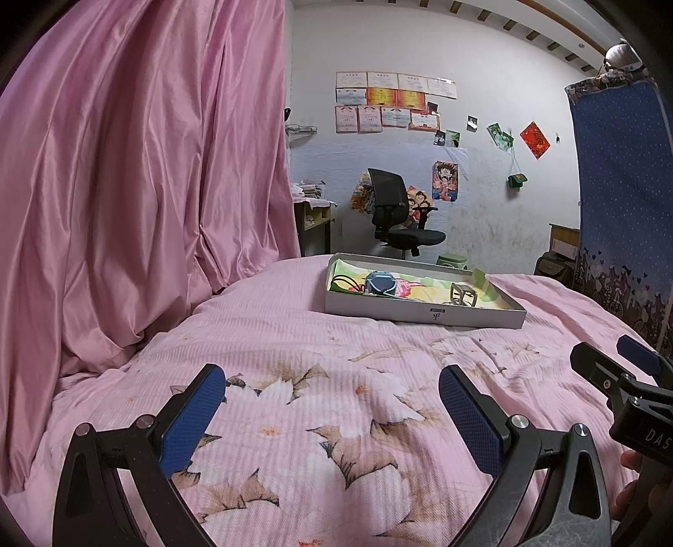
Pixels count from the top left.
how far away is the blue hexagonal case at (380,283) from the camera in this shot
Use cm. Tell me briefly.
Close to 42.5 cm.
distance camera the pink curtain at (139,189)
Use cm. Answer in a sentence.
Its depth is about 34.9 cm.
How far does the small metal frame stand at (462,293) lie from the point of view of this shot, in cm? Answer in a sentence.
It's 46.1 cm away.
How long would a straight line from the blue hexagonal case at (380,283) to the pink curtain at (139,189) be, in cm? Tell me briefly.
Looks like 47.3 cm.
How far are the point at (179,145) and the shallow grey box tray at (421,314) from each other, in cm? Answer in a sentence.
It's about 68.1 cm.
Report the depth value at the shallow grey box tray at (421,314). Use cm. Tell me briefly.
35.3 cm or so.
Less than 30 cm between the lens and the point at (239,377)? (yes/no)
Yes
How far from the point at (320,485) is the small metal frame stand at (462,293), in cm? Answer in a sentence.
It comes to 44.6 cm.
